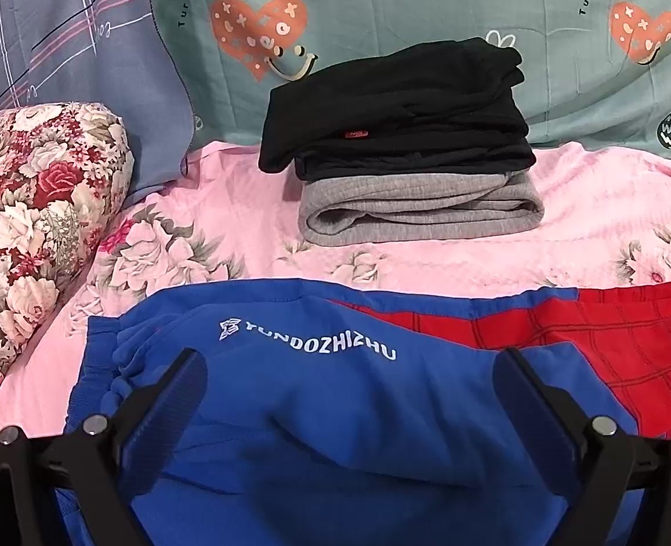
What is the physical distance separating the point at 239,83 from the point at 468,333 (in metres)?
0.481

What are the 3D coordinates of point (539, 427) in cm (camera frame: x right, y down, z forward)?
(5.4, 4.2, 7.8)

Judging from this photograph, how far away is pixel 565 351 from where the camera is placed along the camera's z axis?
207 mm

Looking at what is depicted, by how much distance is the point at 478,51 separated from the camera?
0.305 metres

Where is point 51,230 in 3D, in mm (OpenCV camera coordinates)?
(-333, -42, 318)

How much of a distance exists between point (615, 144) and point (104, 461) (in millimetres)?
660

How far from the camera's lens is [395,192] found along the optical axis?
31.8cm

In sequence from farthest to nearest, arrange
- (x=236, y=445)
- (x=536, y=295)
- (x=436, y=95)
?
(x=436, y=95) > (x=536, y=295) > (x=236, y=445)

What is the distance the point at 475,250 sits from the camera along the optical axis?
0.322m

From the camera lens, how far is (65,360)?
0.274 metres

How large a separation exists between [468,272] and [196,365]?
10.18 inches

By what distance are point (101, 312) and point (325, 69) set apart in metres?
0.368

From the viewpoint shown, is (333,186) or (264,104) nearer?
(333,186)

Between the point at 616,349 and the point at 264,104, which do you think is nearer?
the point at 616,349

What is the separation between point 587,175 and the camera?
1.212 feet

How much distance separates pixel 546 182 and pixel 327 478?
39.3cm

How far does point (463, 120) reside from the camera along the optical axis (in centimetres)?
29.6

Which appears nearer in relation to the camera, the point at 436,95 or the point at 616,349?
the point at 616,349

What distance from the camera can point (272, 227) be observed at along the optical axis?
372 mm

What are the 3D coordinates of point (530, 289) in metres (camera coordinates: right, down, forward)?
(0.158, 0.015, 0.258)

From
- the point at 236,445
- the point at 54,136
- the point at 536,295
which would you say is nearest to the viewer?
the point at 236,445

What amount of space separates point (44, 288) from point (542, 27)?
2.323 feet

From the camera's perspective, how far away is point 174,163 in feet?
1.435
